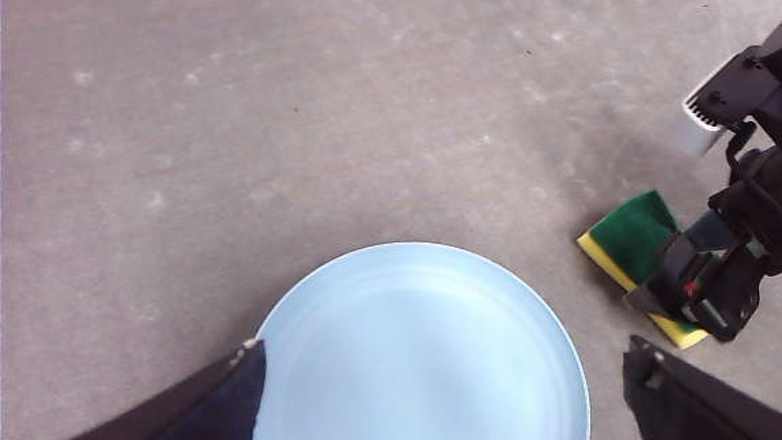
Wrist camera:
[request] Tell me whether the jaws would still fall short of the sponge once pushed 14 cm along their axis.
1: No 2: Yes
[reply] 2
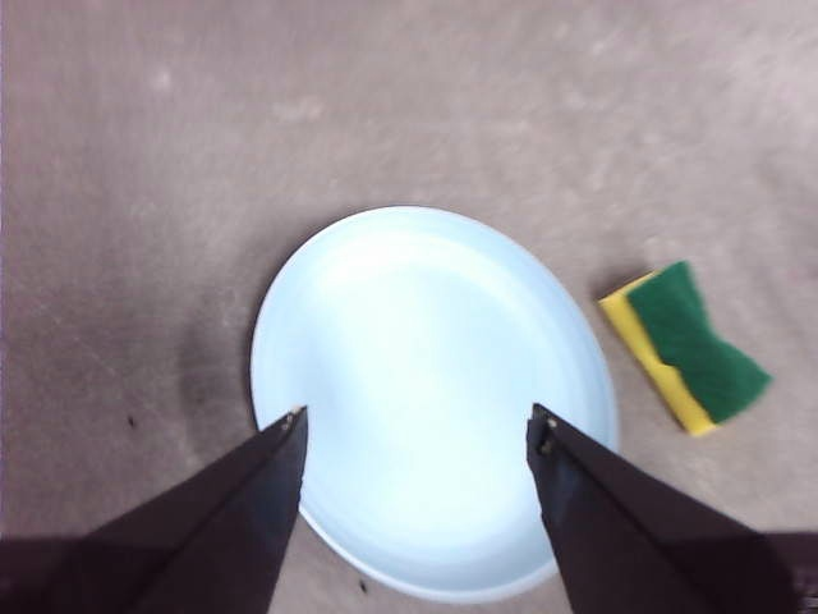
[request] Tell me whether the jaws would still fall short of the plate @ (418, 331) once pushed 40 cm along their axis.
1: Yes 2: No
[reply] 2
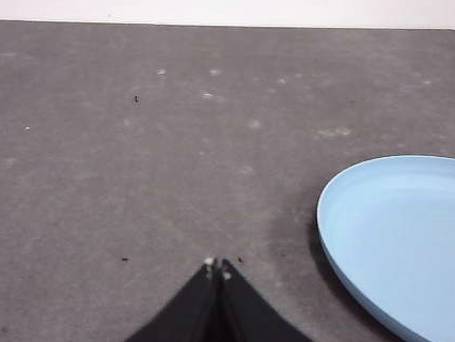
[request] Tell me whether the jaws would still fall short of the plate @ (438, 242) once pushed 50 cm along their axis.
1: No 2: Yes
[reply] 1
